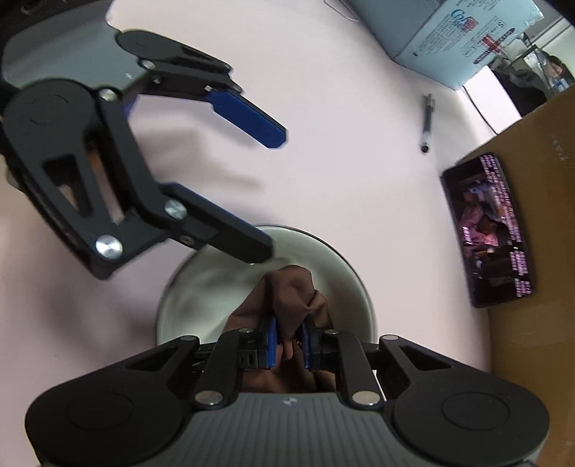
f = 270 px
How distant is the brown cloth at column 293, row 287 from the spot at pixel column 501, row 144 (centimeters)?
Estimated: 28.6 centimeters.
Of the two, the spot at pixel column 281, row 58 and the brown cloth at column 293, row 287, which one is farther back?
The spot at pixel column 281, row 58 lies farther out.
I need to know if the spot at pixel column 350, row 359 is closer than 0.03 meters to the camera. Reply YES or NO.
NO
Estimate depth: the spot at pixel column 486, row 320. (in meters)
About 0.249 meters from the camera.
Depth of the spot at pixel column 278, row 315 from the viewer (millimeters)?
Around 123 millimeters.
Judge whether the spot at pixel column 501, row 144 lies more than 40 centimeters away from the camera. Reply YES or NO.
NO
